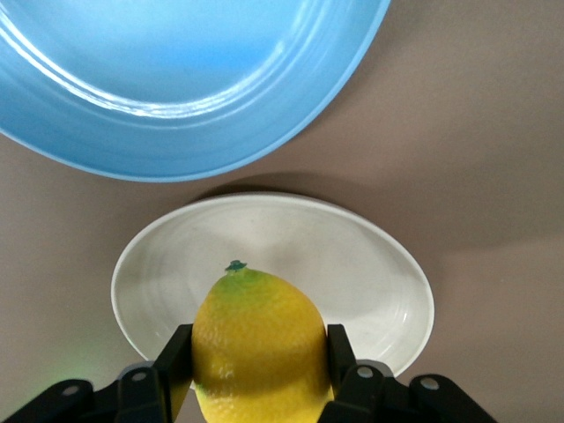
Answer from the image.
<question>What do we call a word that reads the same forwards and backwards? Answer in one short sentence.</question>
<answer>It is called a palindrome.</answer>
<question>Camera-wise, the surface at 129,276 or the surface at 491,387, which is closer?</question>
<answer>The surface at 129,276.</answer>
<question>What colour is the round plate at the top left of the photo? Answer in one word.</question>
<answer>Blue</answer>
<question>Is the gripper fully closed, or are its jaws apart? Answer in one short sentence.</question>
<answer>The gripper's jaws are apart, with an object between them.</answer>
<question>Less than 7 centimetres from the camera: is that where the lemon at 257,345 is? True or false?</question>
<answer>False.</answer>
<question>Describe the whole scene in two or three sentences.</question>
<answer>A black gripper reaches in from the bottom of the view with a yellow lemon between its jaws. Behind the lemon is a white oval dish, and part of a blue plate shows at the top left. Everything is seen against a plain brownish-grey surface.</answer>
